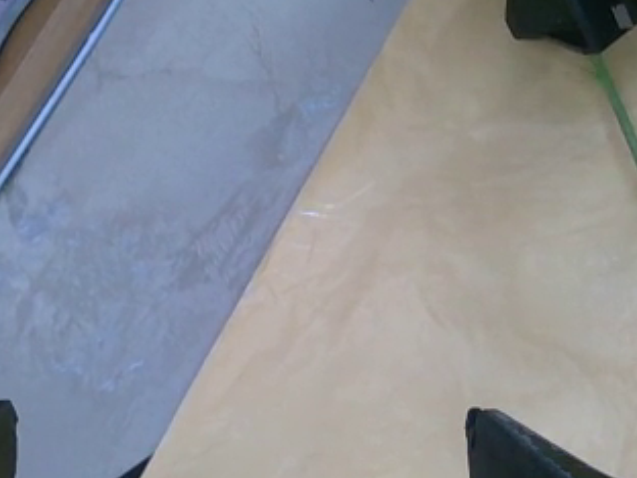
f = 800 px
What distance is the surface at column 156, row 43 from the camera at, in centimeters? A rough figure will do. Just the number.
42
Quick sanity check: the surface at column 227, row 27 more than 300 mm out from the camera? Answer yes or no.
yes
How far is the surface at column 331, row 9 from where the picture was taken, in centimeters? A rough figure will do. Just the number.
41
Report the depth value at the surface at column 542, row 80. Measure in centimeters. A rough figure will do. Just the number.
38
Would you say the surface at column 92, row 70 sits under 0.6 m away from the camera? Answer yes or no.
yes
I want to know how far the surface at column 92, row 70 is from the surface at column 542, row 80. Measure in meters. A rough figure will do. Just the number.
0.23
